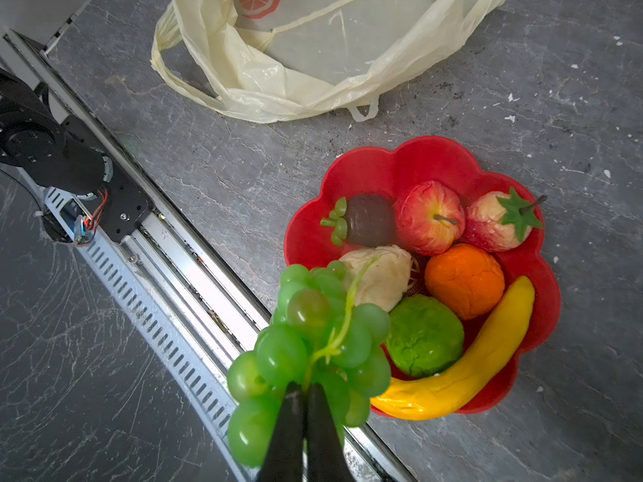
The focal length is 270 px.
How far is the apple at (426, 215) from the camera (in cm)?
23.7
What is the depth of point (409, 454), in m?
0.28
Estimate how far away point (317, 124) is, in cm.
35.0
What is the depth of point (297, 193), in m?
0.34
